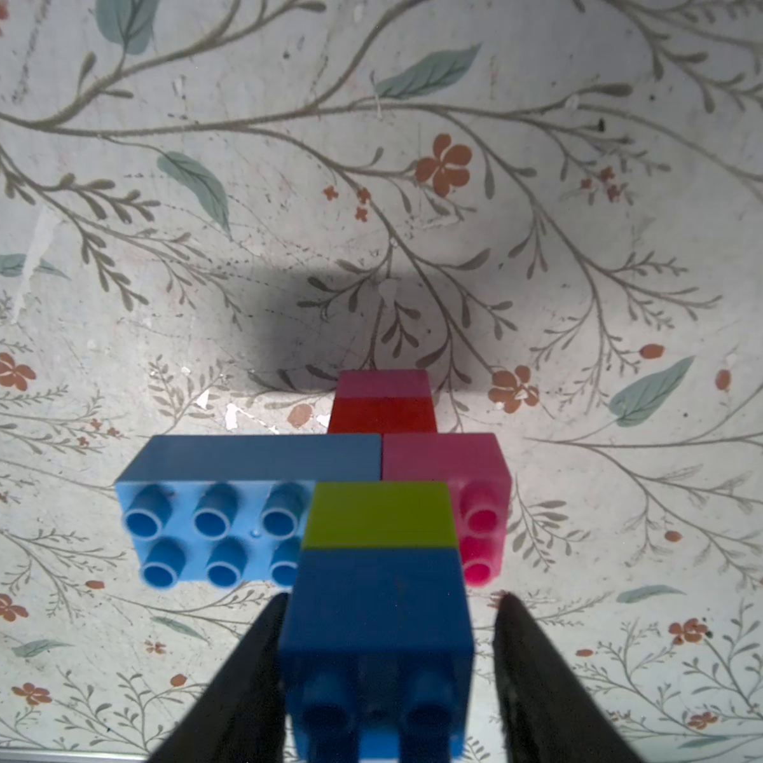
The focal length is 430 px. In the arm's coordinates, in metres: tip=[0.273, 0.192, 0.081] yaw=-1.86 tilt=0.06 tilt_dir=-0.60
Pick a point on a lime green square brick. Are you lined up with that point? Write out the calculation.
Lime green square brick: at (380, 515)
Going straight down, the gripper lands at: (403, 616)
Offset right in the image ≈ -0.004 m
Offset up in the image ≈ 0.022 m
Image right, in the arm's axes = (cos(yaw), sin(yaw)) = (cos(-1.86), sin(-1.86)) = (-0.285, -0.958)
Image up, in the arm's axes = (-sin(yaw), cos(yaw)) = (0.958, -0.285)
Move = offset right × image right + offset up × image up = -0.004 × (-0.285, -0.958) + 0.022 × (0.958, -0.285) = (0.022, -0.002) m
New position = tip + move = (0.273, 0.192) + (0.022, -0.002) = (0.295, 0.190) m
Distance to move = √(0.022² + (-0.002)²) = 0.022 m
Lined up (within 0.02 m)? 0.022 ≥ 0.02, so no
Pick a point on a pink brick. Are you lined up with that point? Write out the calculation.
Pink brick: at (479, 494)
Going straight down, the gripper lands at: (403, 616)
Offset right in the image ≈ 0.018 m
Offset up in the image ≈ 0.019 m
Image right, in the arm's axes = (cos(yaw), sin(yaw)) = (cos(-1.86), sin(-1.86)) = (-0.285, -0.958)
Image up, in the arm's axes = (-sin(yaw), cos(yaw)) = (0.958, -0.285)
Move = offset right × image right + offset up × image up = 0.018 × (-0.285, -0.958) + 0.019 × (0.958, -0.285) = (0.013, -0.023) m
New position = tip + move = (0.273, 0.192) + (0.013, -0.023) = (0.286, 0.169) m
Distance to move = √(0.013² + (-0.023)²) = 0.026 m
Lined up (within 0.02 m)? 0.026 ≥ 0.02, so no
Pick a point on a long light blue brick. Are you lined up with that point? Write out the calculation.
Long light blue brick: at (217, 507)
Going straight down, the gripper lands at: (403, 616)
Offset right in the image ≈ -0.043 m
Offset up in the image ≈ 0.018 m
Image right, in the arm's axes = (cos(yaw), sin(yaw)) = (cos(-1.86), sin(-1.86)) = (-0.285, -0.958)
Image up, in the arm's axes = (-sin(yaw), cos(yaw)) = (0.958, -0.285)
Move = offset right × image right + offset up × image up = -0.043 × (-0.285, -0.958) + 0.018 × (0.958, -0.285) = (0.029, 0.036) m
New position = tip + move = (0.273, 0.192) + (0.029, 0.036) = (0.302, 0.228) m
Distance to move = √(0.029² + 0.036²) = 0.046 m
Lined up (within 0.02 m)? 0.046 ≥ 0.02, so no
